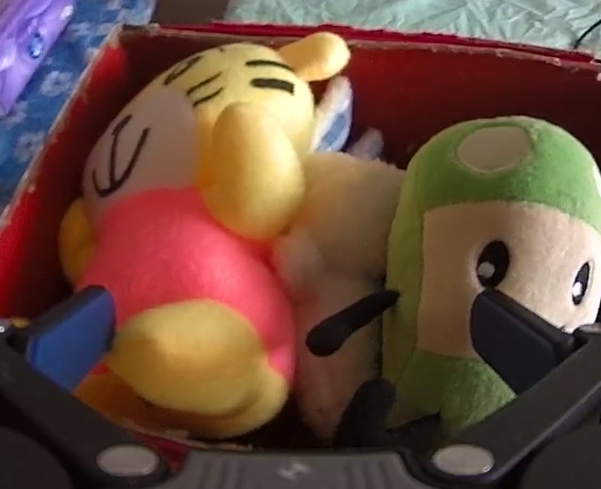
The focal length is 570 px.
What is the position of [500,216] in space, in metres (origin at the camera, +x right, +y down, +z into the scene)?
(0.059, -0.007, 0.162)

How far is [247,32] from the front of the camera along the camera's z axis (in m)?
0.254

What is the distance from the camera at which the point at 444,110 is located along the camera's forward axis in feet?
0.881

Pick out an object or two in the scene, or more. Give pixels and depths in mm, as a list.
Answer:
- green-capped plush (503, 244): 161 mm
- yellow tiger plush (203, 182): 190 mm
- white fluffy plush (343, 213): 202 mm

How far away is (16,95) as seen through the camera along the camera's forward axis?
0.438 meters

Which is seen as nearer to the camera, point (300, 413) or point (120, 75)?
point (300, 413)

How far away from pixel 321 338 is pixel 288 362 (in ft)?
0.054

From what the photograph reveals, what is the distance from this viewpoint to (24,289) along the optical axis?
213 millimetres

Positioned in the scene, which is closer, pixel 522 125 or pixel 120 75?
pixel 522 125

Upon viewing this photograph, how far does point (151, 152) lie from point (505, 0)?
414 millimetres

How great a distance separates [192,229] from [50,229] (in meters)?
0.082

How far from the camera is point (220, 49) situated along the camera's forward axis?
22.4 centimetres

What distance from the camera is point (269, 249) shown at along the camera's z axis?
196 mm

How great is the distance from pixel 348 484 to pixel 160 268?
0.129 metres

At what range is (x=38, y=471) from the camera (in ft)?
0.196

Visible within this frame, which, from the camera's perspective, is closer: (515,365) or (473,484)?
(473,484)

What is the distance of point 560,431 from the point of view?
73 mm

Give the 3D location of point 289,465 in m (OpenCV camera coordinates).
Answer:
(-0.001, 0.026, 0.065)
